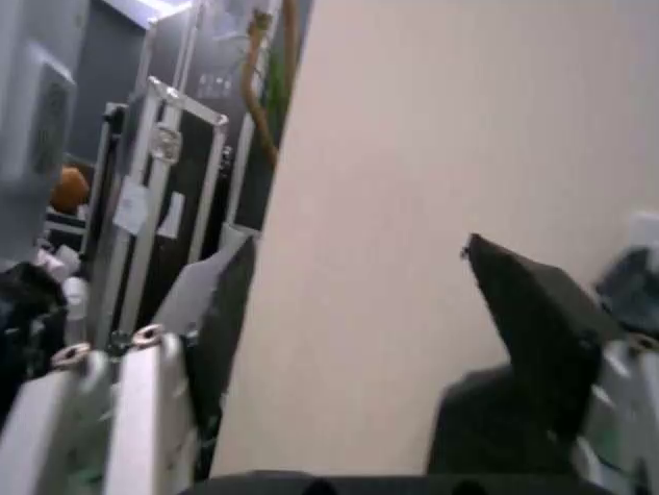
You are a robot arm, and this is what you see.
Q: What distance is point <299, 183> from the camera at? I need it in millimeters. Roughly is fine.
A: 658 mm.
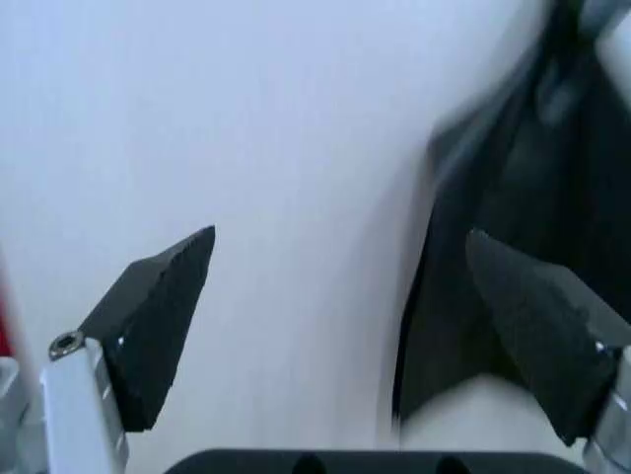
Q: What distance is point <462, 151> from the camera at? I need it in millimeters. Roughly is fine.
A: 301 mm.
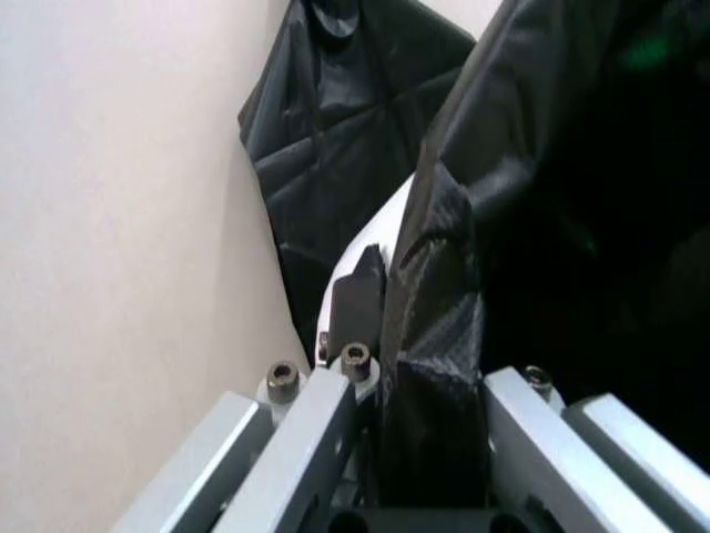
Q: What distance is point <83, 73> from the camera at? I need it in millimeters. Roughly is fine.
A: 305 mm.
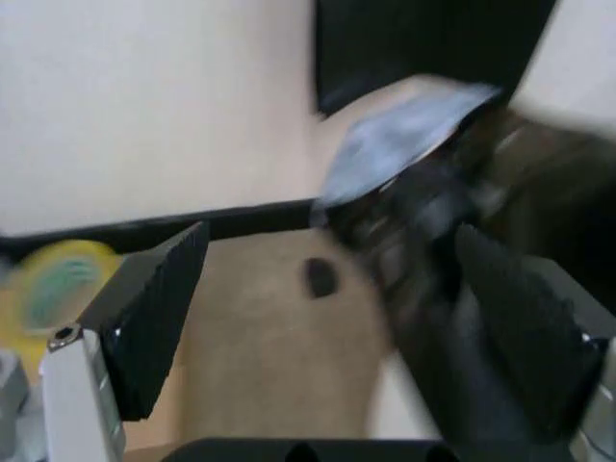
Q: What distance is point <68, 112> from the camera at? I need it in millimeters. Roughly is fine.
A: 385 mm.
